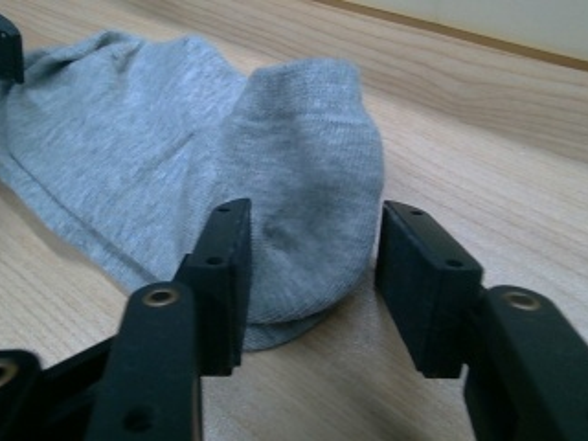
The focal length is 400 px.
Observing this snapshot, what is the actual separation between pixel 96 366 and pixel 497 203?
0.110 m

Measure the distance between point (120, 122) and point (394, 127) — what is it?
0.095m

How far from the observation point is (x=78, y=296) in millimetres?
118

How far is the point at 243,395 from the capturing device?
0.098 m

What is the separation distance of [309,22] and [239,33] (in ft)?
0.102

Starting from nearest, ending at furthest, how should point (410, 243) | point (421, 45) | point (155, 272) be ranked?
point (410, 243) < point (155, 272) < point (421, 45)

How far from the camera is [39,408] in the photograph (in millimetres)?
51

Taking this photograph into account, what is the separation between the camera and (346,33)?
16.6 centimetres

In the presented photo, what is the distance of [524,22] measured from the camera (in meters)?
0.136

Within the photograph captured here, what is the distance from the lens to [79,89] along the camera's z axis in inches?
6.07

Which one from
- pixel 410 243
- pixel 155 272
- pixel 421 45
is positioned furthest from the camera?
pixel 421 45

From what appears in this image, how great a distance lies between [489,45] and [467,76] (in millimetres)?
18

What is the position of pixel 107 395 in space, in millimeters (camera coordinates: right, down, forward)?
(-22, 21, 47)

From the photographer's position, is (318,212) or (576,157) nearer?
(318,212)

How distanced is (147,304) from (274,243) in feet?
0.117

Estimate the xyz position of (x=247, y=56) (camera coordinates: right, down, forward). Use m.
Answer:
(-0.020, -0.069, 0.167)

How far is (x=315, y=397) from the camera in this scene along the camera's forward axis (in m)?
0.096

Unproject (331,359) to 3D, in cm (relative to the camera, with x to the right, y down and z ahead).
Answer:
(0.9, 3.5, 10.0)

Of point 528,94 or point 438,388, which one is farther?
point 528,94

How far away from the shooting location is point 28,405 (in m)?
0.049

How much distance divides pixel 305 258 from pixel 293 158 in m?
0.022

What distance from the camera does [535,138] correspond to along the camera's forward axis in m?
0.127

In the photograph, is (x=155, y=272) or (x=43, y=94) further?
(x=43, y=94)
